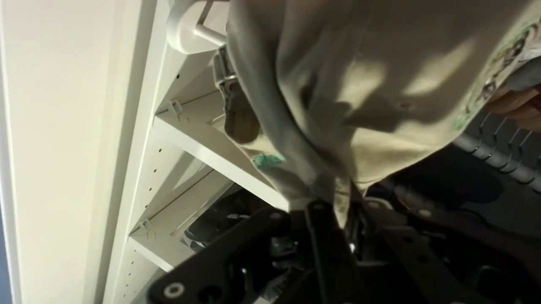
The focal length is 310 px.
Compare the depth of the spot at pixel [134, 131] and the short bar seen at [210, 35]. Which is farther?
spot at pixel [134, 131]
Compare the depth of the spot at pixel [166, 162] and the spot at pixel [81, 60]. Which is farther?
spot at pixel [166, 162]
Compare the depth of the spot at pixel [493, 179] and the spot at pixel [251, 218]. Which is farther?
spot at pixel [493, 179]
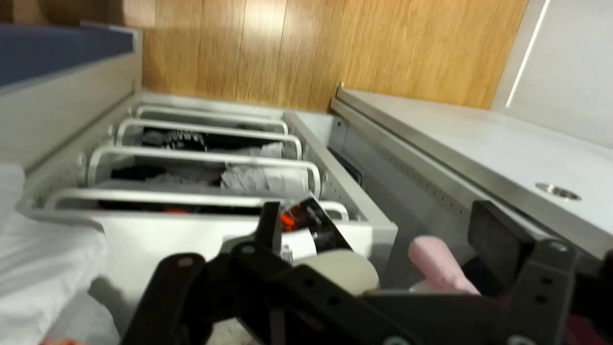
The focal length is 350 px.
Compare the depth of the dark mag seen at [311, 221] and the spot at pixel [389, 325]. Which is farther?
dark mag seen at [311, 221]
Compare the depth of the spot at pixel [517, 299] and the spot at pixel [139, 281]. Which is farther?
spot at pixel [139, 281]
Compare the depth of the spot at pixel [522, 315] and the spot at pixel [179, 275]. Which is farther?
spot at pixel [179, 275]
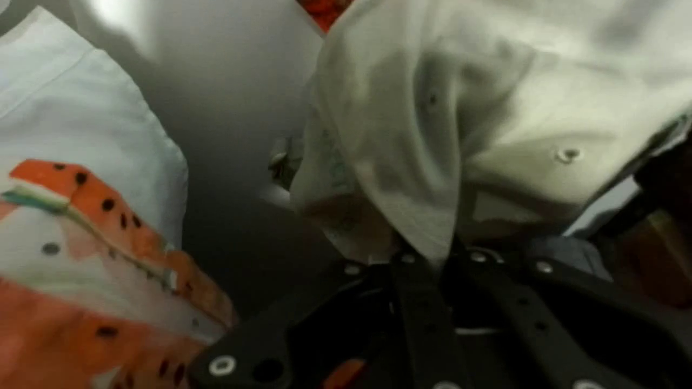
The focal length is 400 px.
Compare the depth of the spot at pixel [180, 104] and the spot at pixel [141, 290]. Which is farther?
spot at pixel [180, 104]
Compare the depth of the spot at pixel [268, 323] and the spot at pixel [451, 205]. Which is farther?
spot at pixel [451, 205]
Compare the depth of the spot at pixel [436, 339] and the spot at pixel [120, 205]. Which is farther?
spot at pixel [120, 205]
